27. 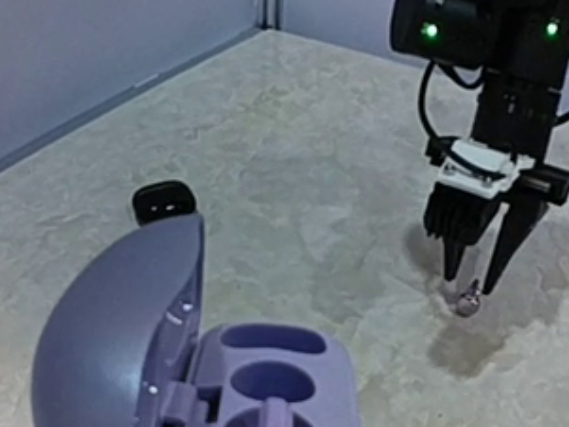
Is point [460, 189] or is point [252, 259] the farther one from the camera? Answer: Point [252, 259].
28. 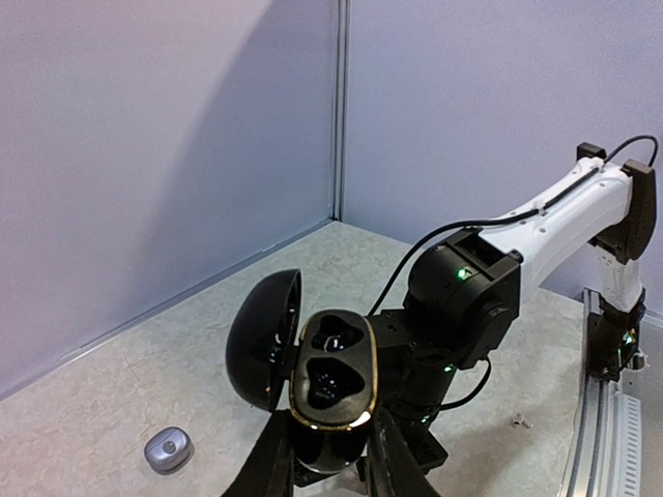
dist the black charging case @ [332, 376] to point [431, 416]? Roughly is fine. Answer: Approx. 235 mm.
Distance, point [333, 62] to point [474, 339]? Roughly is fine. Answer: Approx. 857 mm.
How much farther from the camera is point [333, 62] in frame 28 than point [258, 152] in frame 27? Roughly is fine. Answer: 215 mm.
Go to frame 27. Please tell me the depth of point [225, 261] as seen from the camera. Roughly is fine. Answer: Approx. 517 mm.
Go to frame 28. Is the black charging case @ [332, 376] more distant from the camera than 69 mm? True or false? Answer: True.
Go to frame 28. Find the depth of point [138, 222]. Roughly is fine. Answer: Approx. 567 mm.
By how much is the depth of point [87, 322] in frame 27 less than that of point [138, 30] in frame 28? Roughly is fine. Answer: 374 mm.
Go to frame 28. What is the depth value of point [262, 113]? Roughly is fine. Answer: Approx. 734 mm.
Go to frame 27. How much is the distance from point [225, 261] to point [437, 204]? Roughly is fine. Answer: Approx. 204 mm.
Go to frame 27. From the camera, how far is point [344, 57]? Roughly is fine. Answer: Approx. 869 mm.
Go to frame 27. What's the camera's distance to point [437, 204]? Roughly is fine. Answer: Approx. 374 mm.
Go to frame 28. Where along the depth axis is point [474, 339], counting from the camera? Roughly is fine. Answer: Approx. 223 mm.
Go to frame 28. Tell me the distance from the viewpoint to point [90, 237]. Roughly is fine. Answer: Approx. 496 mm.
